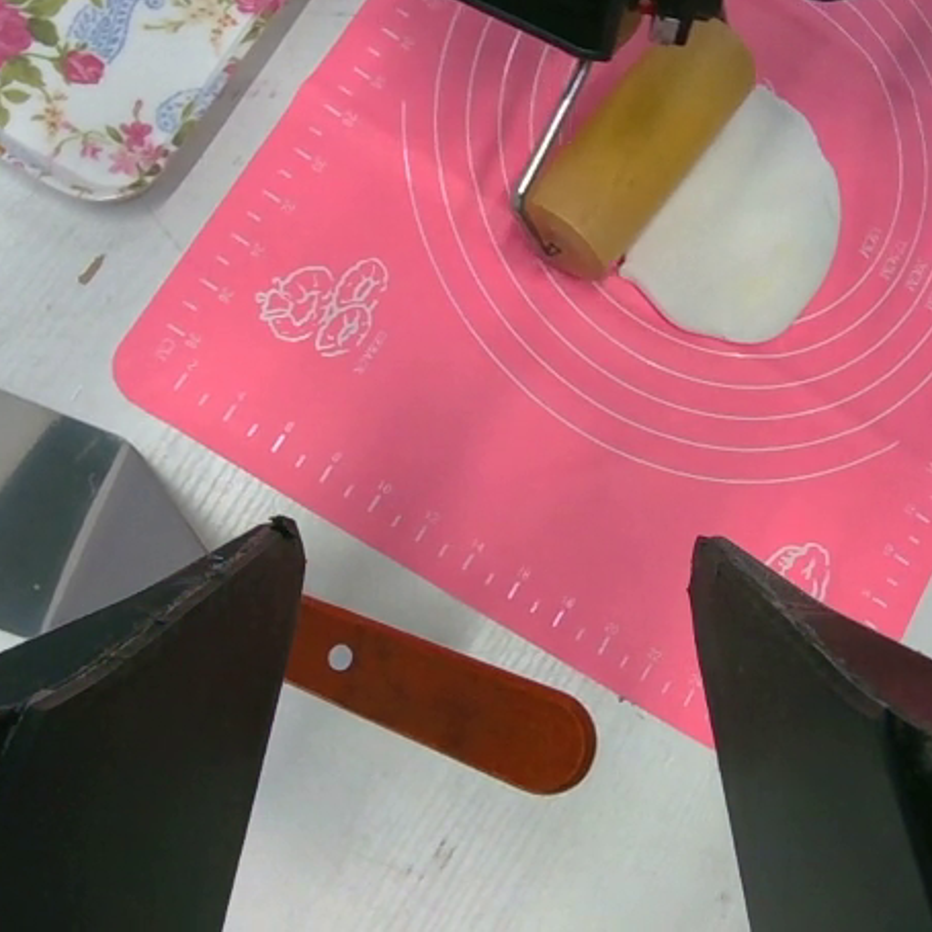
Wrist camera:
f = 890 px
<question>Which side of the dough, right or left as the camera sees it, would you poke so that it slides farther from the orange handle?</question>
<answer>left</answer>
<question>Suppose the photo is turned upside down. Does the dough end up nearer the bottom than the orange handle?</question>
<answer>yes</answer>
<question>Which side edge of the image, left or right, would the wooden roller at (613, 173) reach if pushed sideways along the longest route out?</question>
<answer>left</answer>
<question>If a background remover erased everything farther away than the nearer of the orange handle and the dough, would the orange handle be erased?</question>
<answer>no</answer>
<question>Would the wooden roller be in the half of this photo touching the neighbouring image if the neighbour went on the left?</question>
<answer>no</answer>
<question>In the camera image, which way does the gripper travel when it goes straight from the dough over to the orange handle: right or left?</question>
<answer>left</answer>
